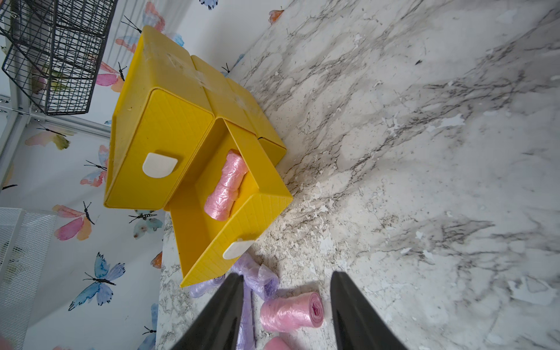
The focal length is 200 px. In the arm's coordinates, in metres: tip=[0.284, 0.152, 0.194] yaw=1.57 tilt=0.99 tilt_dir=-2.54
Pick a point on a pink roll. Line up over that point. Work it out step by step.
Pink roll: at (288, 314)
Spot straight below the gripper: (386, 258)
Offset right in the picture: about -0.125 m
Offset up in the picture: about -0.073 m
Picture right, in the arm's axes = (cos(yaw), sin(yaw)) = (cos(1.57), sin(1.57)) = (0.001, 1.000)
Picture up, in the arm's axes = (-sin(yaw), cos(yaw)) = (-1.000, 0.001)
Move = offset right * picture right + offset up * picture up = -0.125 * (0.001, 1.000) + (-0.073) * (-1.000, 0.001) = (0.073, -0.125) m
Target = tip + move = (0.284, 0.152) + (0.073, -0.125) = (0.357, 0.027) m
Length of the move = sqrt(0.073^2 + (-0.125)^2) = 0.145 m
Lined up to begin with (within 0.02 m)? 0.145 >= 0.02, so no
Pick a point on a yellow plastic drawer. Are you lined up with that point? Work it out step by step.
Yellow plastic drawer: at (205, 236)
Spot straight below the gripper: (386, 258)
Offset right in the picture: about -0.249 m
Offset up in the picture: about 0.022 m
Picture right, in the arm's axes = (cos(yaw), sin(yaw)) = (cos(1.57), sin(1.57)) = (0.001, 1.000)
Picture up, in the arm's axes = (-sin(yaw), cos(yaw)) = (-1.000, 0.001)
Move = offset right * picture right + offset up * picture up = -0.249 * (0.001, 1.000) + 0.022 * (-1.000, 0.001) = (-0.022, -0.249) m
Target = tip + move = (0.284, 0.152) + (-0.022, -0.249) = (0.262, -0.097) m
Length of the move = sqrt((-0.022)^2 + (-0.249)^2) = 0.250 m
Lined up (within 0.02 m)? 0.250 >= 0.02, so no
